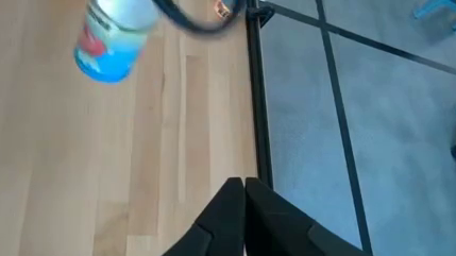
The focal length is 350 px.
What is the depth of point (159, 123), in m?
0.600
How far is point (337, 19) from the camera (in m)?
2.499
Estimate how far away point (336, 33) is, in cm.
243.2
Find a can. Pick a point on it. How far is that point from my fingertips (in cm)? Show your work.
Where the fingertips would meet: pixel (238, 190), depth ≈ 10.9 cm
Can: pixel (122, 14), depth ≈ 31.8 cm
Forward = object depth - fingertip depth = 31.8 - 10.9 = 20.9 cm
Right of the fingertips ≈ -8.7 cm
Down from the fingertips ≈ -12.7 cm
Straight-line distance = sqrt(forward^2 + right^2 + down^2) = sqrt(20.9^2 + (-8.7)^2 + (-12.7)^2) = 26.0 cm
